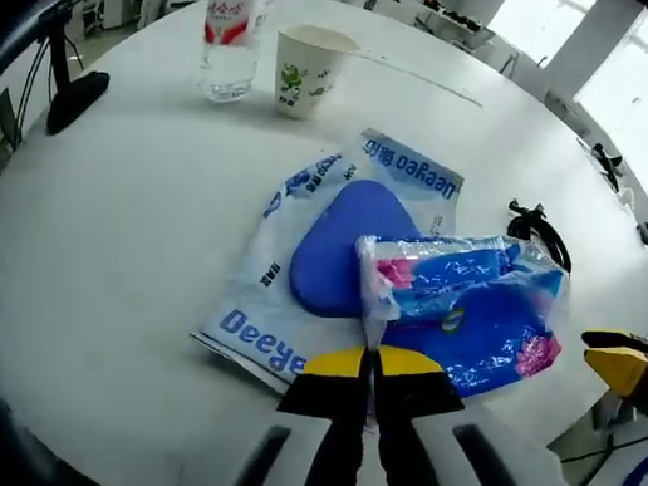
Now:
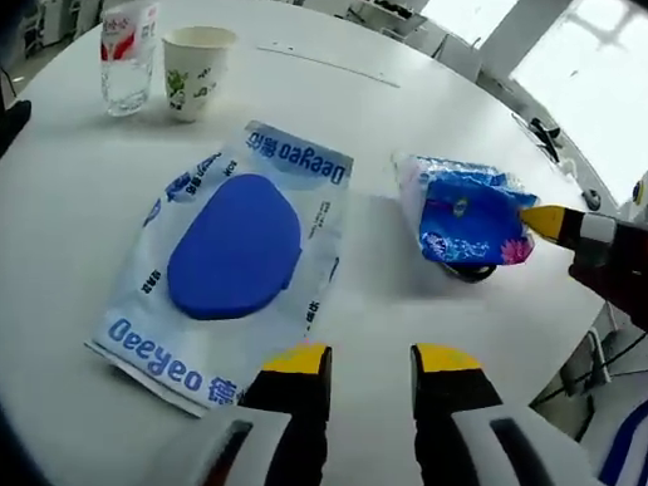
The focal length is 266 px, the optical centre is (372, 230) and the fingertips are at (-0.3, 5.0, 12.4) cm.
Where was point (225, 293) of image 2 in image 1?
[350, 293]
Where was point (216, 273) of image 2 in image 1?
[342, 273]
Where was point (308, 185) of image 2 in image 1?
[422, 197]
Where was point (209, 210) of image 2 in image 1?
[332, 210]
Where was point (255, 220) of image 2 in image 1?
[378, 225]
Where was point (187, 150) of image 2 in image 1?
[299, 146]
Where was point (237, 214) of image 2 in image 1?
[361, 217]
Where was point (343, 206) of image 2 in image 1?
[453, 221]
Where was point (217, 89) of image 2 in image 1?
[332, 91]
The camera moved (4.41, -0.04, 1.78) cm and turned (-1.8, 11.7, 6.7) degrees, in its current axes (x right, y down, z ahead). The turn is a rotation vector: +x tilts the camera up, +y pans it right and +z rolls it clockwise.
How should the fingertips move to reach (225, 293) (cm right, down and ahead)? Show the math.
Same point in image 1: (350, 293)
Lens distortion: too large to triangulate
Estimated depth ≈ 13.1 cm
Right of the camera ≈ -8.4 cm
Down from the camera ≈ 3.6 cm
From the fingertips = (right, down, depth) - fingertips = (-8.4, 3.6, 13.1) - (-0.3, 5.0, 12.4) = (-8.1, -1.4, 0.7) cm
Between the fingers? no
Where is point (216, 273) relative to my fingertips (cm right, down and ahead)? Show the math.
Same point in image 1: (342, 273)
Lens distortion: too large to triangulate
Estimated depth ≈ 13.4 cm
Right of the camera ≈ -9.1 cm
Down from the camera ≈ 2.5 cm
From the fingertips = (right, down, depth) - fingertips = (-9.1, 2.5, 13.4) - (-0.3, 5.0, 12.4) = (-8.8, -2.5, 1.0) cm
Between the fingers? no
